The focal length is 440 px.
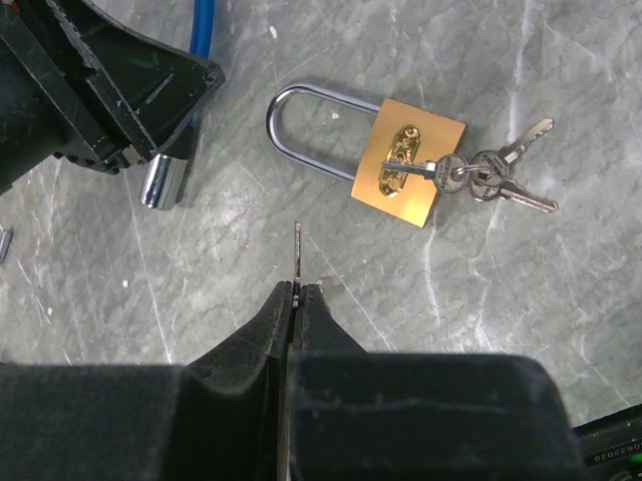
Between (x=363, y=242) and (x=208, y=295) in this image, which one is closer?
(x=363, y=242)

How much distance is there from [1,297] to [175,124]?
339 millimetres

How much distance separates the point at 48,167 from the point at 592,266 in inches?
16.40

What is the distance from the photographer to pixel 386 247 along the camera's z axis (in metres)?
0.254

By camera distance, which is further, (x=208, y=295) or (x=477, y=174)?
(x=208, y=295)

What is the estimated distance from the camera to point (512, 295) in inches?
8.99

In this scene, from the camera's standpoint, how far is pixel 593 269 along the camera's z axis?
21.1cm

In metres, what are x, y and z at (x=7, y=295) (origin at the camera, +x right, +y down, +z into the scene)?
(-0.318, 0.055, 0.435)

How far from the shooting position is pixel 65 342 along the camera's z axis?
40.2cm

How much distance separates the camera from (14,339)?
0.439m

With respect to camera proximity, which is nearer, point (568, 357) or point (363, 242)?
point (568, 357)

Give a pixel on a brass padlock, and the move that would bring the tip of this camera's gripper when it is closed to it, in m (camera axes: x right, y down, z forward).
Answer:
(408, 180), offset (0.053, -0.049, 0.079)

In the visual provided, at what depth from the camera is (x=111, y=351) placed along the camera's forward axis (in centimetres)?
37.5

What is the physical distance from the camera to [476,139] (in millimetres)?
226

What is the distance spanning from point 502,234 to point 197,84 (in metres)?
0.194

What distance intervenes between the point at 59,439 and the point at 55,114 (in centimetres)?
21.0

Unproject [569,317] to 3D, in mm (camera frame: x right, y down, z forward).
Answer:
(124, 38, 218)

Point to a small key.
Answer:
(297, 246)

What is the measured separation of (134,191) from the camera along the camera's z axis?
1.104 ft
